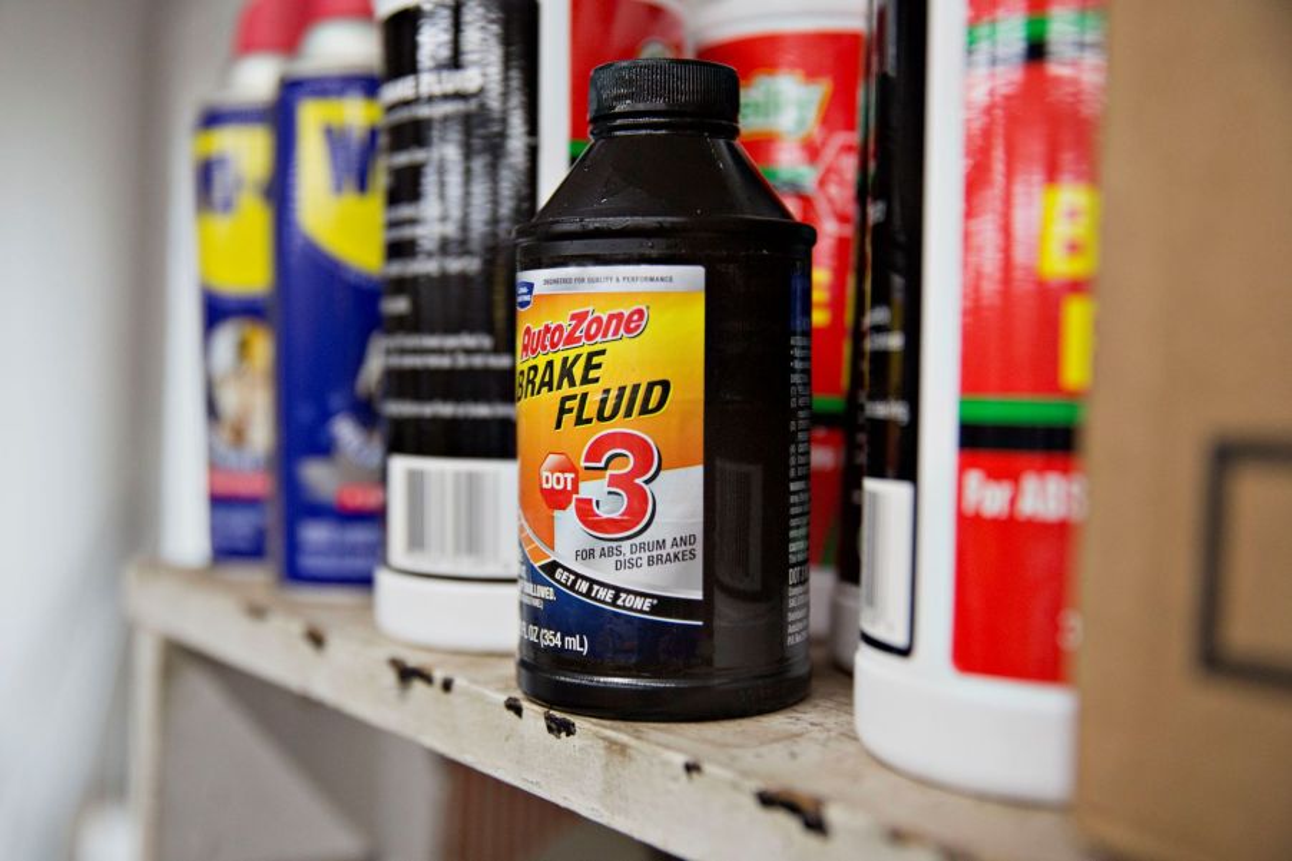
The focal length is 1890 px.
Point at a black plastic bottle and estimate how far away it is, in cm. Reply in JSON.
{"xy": [665, 416], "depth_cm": 43.5}
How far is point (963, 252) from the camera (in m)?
0.399
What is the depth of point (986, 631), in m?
0.394
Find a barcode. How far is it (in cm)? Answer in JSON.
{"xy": [887, 560], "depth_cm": 41.8}
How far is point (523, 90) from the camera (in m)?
0.512
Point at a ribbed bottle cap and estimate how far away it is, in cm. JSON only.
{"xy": [665, 90], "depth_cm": 44.5}
